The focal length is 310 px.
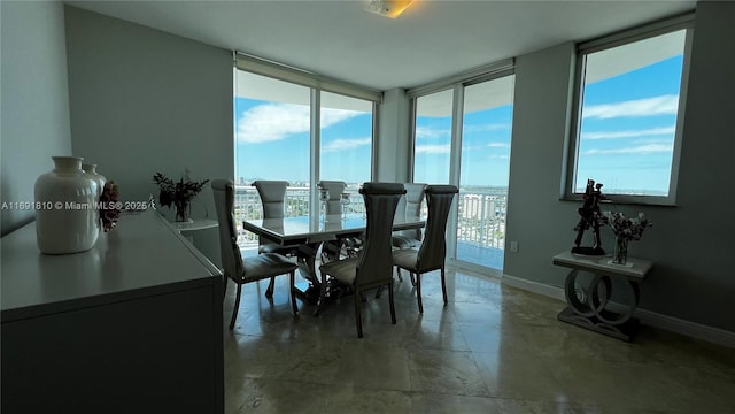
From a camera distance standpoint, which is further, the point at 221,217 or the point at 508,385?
the point at 221,217

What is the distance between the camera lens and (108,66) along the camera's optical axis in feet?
8.68

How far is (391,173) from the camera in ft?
15.7

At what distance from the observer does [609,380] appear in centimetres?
178

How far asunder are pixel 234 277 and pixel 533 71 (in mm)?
3435

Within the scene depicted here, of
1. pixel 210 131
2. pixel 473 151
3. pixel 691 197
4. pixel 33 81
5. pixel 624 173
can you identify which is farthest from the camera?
pixel 473 151

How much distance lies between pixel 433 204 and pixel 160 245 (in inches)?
75.3

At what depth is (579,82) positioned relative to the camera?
296 cm

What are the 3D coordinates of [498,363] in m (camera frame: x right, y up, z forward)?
(0.83, -0.99, 1.92)

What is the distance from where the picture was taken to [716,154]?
222 centimetres

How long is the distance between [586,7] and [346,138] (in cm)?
312

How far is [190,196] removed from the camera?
2820mm

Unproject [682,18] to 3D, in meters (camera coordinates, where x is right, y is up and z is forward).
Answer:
(2.45, 1.46, 2.37)

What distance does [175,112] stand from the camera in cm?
301

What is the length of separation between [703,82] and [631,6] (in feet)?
2.53

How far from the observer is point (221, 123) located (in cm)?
330

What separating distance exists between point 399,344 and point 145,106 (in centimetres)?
305

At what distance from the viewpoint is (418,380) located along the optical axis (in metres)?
1.75

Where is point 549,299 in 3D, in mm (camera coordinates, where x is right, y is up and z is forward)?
(1781, -904, 2992)

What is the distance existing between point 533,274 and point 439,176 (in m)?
1.78

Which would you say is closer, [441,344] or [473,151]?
[441,344]

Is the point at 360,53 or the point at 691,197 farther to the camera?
the point at 360,53

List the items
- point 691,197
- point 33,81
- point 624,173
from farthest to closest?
1. point 624,173
2. point 691,197
3. point 33,81
